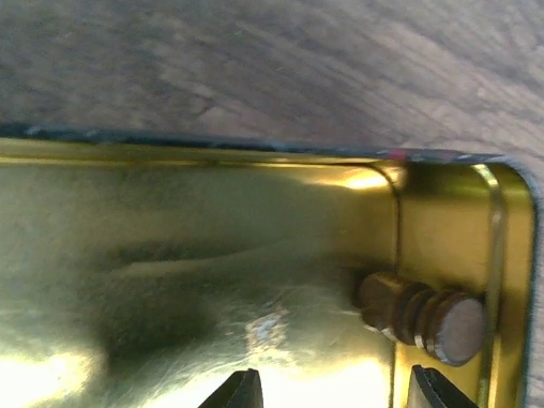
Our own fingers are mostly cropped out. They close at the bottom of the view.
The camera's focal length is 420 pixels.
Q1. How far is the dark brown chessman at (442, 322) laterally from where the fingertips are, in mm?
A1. 24 mm right.

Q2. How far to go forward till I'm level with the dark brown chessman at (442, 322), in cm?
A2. Something like 0.6 cm.

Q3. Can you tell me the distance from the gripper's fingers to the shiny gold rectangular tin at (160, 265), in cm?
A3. It measures 5.3 cm.

